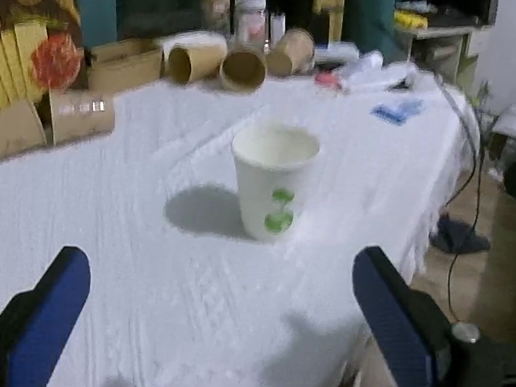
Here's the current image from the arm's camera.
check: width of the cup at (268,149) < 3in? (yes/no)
Yes.

